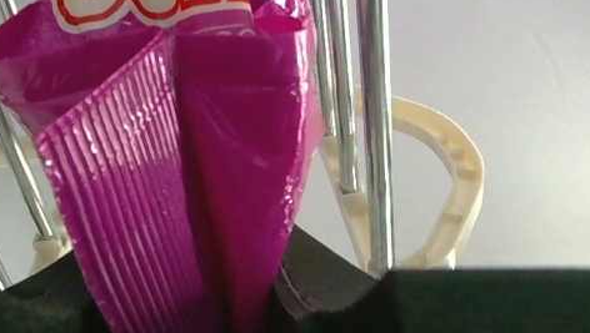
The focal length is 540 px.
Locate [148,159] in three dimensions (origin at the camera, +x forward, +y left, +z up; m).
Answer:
(0.066, 0.019, 0.001)

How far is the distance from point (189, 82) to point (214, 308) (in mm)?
33

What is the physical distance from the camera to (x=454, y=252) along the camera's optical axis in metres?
0.25

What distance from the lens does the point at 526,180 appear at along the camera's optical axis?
59.4cm

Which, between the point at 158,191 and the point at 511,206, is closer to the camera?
the point at 158,191

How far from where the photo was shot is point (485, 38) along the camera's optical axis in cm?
50.4

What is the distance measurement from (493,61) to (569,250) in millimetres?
261

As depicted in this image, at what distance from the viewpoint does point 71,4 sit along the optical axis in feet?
0.26

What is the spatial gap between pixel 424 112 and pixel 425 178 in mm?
230

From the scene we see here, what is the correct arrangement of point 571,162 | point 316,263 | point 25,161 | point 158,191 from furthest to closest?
1. point 571,162
2. point 25,161
3. point 316,263
4. point 158,191

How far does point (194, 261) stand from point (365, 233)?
19.5 centimetres

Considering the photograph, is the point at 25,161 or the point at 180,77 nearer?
the point at 180,77

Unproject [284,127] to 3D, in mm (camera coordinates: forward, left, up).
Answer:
(78, 2, 6)

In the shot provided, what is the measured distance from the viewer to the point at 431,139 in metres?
0.34

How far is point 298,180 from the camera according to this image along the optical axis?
0.264 feet

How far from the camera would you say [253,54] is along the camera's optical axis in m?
0.08

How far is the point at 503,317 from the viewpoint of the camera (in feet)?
0.12

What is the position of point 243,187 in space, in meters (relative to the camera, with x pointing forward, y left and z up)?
(0.076, 0.008, -0.003)

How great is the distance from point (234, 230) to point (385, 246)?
0.16 metres

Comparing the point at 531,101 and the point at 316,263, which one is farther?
the point at 531,101

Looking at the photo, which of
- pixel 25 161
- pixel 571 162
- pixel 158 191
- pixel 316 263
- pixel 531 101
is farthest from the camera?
pixel 571 162

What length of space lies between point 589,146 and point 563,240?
118 mm

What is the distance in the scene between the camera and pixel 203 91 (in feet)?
0.25
